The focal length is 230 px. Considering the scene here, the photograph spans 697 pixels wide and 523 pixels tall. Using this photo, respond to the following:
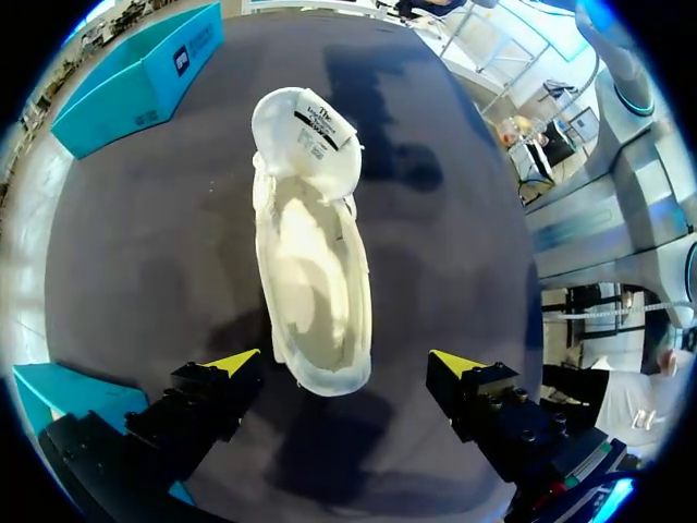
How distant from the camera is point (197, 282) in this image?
215 millimetres

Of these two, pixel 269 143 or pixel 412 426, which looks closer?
pixel 269 143

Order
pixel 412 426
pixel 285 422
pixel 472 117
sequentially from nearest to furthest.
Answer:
pixel 285 422
pixel 412 426
pixel 472 117

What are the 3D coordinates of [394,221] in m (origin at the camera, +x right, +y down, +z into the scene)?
(0.059, -0.056, 0.277)

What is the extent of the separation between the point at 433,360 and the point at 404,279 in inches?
6.87

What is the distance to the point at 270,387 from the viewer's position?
0.692ft

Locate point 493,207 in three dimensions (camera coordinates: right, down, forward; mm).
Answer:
(252, -102, 327)

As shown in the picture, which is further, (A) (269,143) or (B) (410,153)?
(B) (410,153)

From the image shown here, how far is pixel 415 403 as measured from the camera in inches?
9.38

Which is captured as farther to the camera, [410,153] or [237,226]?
[410,153]

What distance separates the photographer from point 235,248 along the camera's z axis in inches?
9.12

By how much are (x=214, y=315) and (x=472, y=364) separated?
0.236m

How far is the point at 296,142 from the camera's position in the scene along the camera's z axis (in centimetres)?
13.2

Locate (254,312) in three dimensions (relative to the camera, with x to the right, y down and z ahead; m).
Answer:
(-0.096, 0.047, 0.224)

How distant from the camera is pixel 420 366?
0.249 meters

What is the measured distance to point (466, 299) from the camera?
27.9 cm

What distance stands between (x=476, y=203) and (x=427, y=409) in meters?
0.312

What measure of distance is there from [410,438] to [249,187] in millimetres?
372

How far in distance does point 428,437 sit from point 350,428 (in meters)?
0.115

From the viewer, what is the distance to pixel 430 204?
0.295 m

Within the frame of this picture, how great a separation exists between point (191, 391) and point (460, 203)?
36.5 cm

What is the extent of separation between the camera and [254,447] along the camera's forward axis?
0.189m

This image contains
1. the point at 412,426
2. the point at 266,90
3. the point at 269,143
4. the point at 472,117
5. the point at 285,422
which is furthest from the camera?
the point at 472,117
